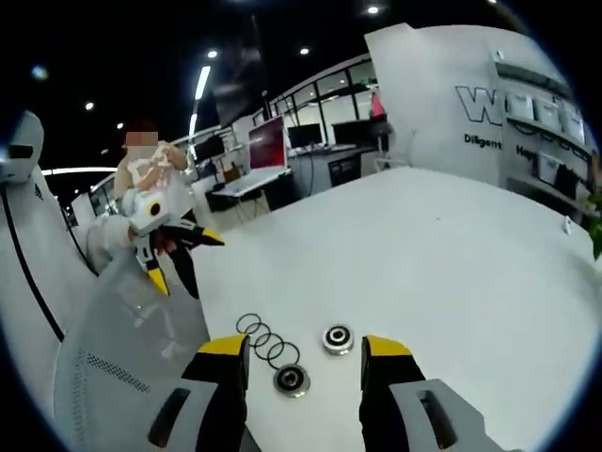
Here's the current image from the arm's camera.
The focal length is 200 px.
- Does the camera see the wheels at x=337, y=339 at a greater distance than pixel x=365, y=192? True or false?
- False.
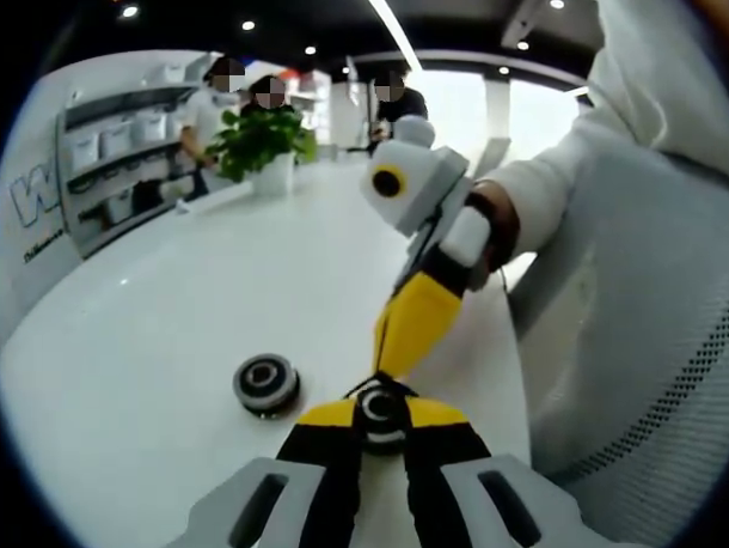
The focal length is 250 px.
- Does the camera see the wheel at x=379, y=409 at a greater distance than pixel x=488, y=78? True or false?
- False.
